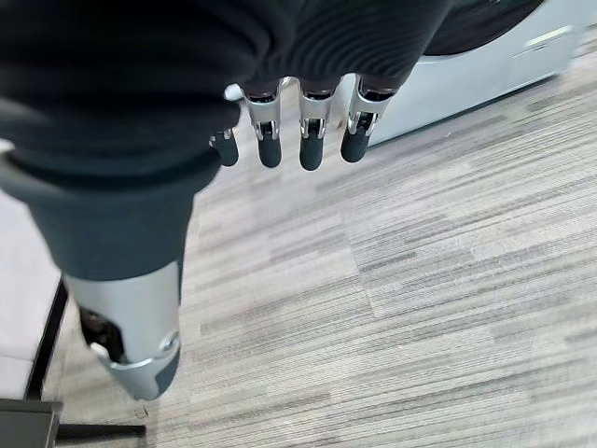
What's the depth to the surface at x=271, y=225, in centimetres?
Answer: 83.9 cm
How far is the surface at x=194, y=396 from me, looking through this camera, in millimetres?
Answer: 676 mm
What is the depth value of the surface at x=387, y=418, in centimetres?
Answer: 51.8 cm
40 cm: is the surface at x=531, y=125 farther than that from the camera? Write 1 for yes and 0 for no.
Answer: 1
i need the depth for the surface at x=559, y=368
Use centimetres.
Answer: 46.1 cm
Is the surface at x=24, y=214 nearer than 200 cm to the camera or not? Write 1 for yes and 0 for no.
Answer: 1
